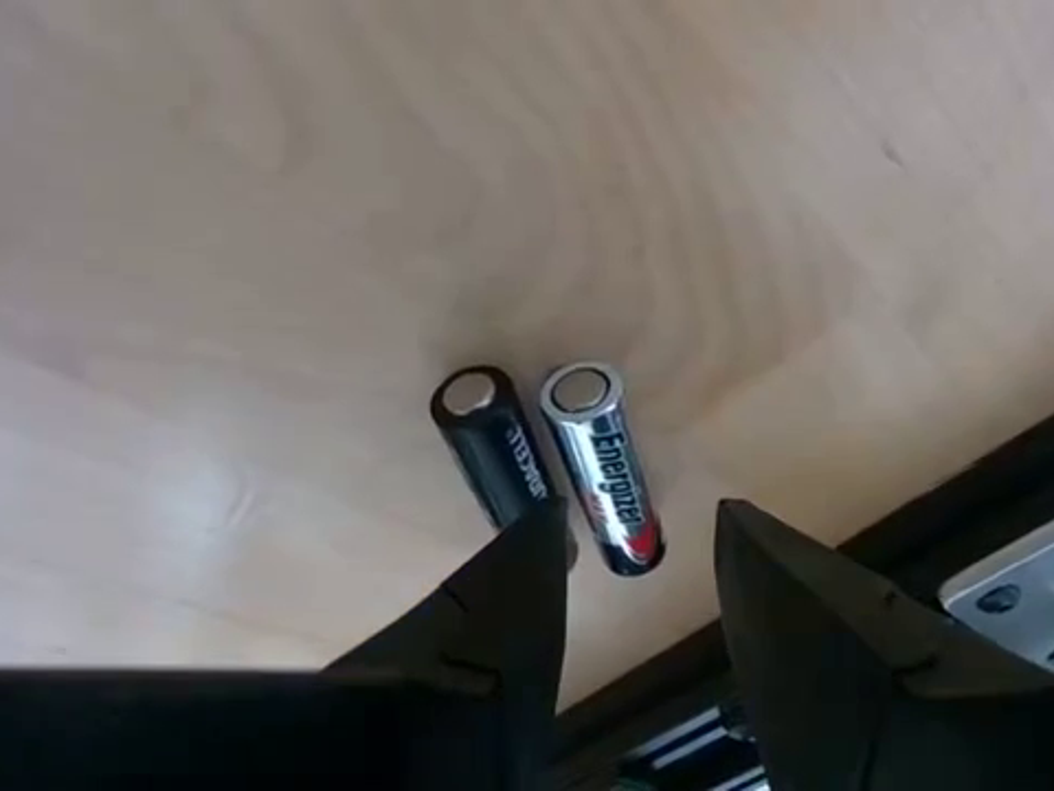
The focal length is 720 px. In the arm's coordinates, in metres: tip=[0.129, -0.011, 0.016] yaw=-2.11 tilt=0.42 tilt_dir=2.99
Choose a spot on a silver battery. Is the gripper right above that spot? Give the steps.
Silver battery: pixel (602, 464)
Going straight down, the gripper lands at: (630, 453)
Error right in the image ≈ -0.004 m
Error up in the image ≈ -0.001 m
Image right, in the arm's axes = (cos(yaw), sin(yaw)) = (cos(-2.11), sin(-2.11)) = (-0.513, -0.858)
Image up, in the arm's axes = (-sin(yaw), cos(yaw)) = (0.858, -0.513)
Move = error right × image right + error up × image up = -0.004 × (-0.513, -0.858) + (-0.001) × (0.858, -0.513) = (0.001, 0.004) m
New position = tip + move = (0.129, -0.011) + (0.001, 0.004) = (0.130, -0.007) m
Length of the move = √(0.001² + 0.004²) = 0.004 m
Lined up (within 0.02 m)? 0.004 < 0.02, so yes
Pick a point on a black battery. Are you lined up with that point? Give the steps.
Black battery: pixel (501, 458)
Going straight down, the gripper lands at: (630, 453)
Error right in the image ≈ -0.021 m
Error up in the image ≈ 0.005 m
Image right, in the arm's axes = (cos(yaw), sin(yaw)) = (cos(-2.11), sin(-2.11)) = (-0.513, -0.858)
Image up, in the arm's axes = (-sin(yaw), cos(yaw)) = (0.858, -0.513)
Move = error right × image right + error up × image up = -0.021 × (-0.513, -0.858) + 0.005 × (0.858, -0.513) = (0.015, 0.015) m
New position = tip + move = (0.129, -0.011) + (0.015, 0.015) = (0.144, 0.004) m
Length of the move = √(0.015² + 0.015²) = 0.021 m
Lined up (within 0.02 m)? 0.021 ≥ 0.02, so no
